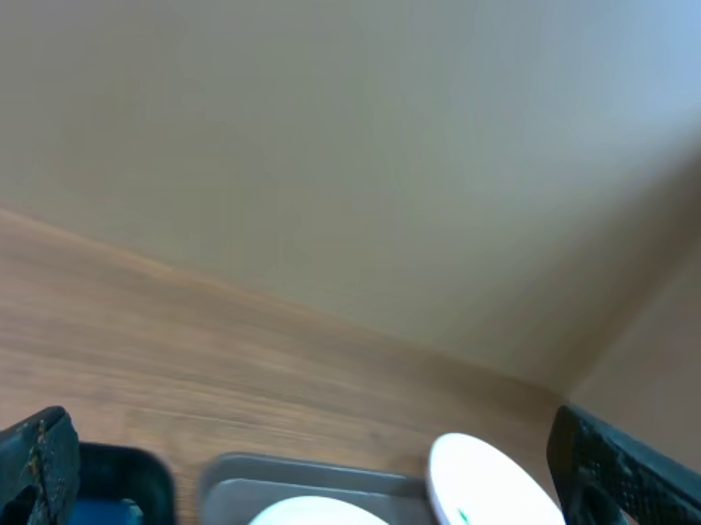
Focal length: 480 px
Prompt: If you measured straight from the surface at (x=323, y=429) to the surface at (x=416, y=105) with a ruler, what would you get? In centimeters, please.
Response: Roughly 41.9 centimetres

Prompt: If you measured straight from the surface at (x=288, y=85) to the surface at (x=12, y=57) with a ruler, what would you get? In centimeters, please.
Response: Roughly 28.7 centimetres

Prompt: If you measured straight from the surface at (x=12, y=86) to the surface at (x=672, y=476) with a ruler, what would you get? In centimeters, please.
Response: Roughly 58.9 centimetres

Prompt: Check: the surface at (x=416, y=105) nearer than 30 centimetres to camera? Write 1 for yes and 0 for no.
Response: 0

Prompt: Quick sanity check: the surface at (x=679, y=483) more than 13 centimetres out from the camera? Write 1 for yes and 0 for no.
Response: 0

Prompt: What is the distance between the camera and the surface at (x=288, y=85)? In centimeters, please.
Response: Roughly 55.8 centimetres

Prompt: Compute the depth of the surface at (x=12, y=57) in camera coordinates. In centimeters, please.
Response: Roughly 44.6 centimetres

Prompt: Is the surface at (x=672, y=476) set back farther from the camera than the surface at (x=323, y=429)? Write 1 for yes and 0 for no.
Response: 0

